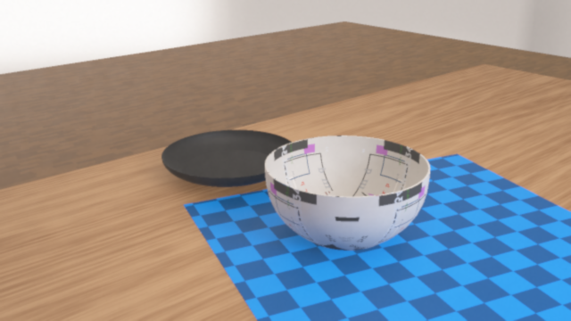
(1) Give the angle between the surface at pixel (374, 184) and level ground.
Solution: 56 degrees.
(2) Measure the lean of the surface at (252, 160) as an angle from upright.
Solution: 90 degrees.
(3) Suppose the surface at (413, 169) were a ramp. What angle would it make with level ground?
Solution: 83 degrees.
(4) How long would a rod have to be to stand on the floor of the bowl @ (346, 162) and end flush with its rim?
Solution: 84 mm.
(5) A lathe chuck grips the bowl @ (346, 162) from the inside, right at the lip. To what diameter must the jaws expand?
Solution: 196 mm.
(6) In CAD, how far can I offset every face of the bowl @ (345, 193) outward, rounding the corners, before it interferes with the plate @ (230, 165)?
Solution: 65 mm.
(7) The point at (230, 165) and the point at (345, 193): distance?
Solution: 223 mm.
